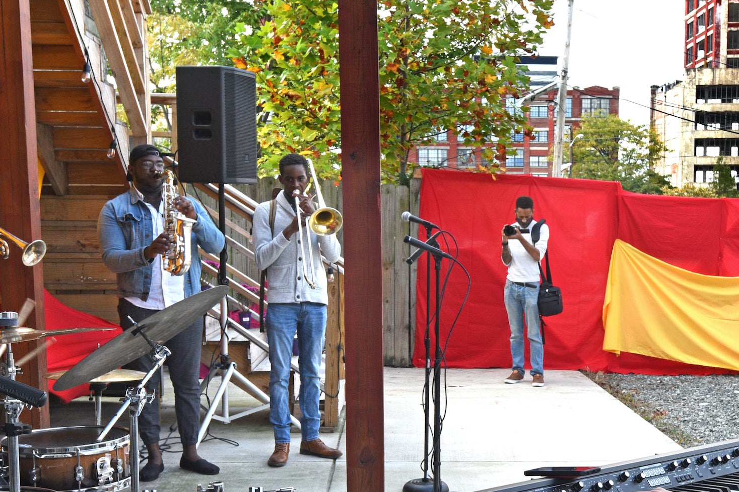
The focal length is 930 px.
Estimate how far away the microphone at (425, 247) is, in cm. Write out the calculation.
Opposite edges: (407, 262), (453, 258)
True size across the line of sight ≈ 23.9 cm
Apparent size = √((453 - 407)² + (262 - 258)²) = 46 px
Depth = focal length × true size / apparent size = 930 × 23.9 / 46 = 483.2 cm
